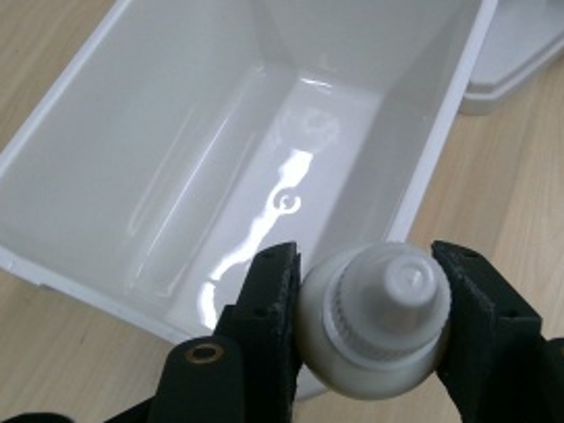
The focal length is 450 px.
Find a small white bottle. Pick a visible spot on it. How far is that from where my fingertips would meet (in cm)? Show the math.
Where the fingertips would meet: pixel (366, 274), depth ≈ 11.2 cm
Small white bottle: pixel (376, 293), depth ≈ 7.7 cm
Forward = object depth - fingertip depth = 7.7 - 11.2 = -3.5 cm
Right of the fingertips ≈ -0.2 cm
Down from the fingertips ≈ 0.1 cm
Straight-line distance = sqrt(forward^2 + right^2 + down^2) = sqrt((-3.5)^2 + (-0.2)^2 + 0.1^2) = 3.5 cm
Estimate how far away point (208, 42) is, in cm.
31.3
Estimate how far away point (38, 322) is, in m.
0.310
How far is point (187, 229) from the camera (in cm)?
32.5
